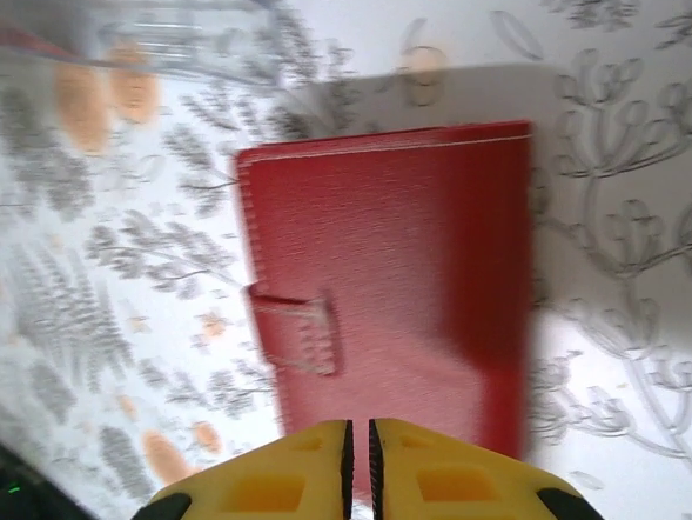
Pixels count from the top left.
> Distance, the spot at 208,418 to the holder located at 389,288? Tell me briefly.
150 mm
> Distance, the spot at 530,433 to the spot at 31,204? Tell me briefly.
273 mm
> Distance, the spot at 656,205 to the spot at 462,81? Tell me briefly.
49 mm
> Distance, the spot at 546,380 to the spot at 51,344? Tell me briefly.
314 mm
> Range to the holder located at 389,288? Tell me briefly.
I'd say 109 mm.
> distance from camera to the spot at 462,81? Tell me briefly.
The spot at 462,81 sits about 105 mm away.
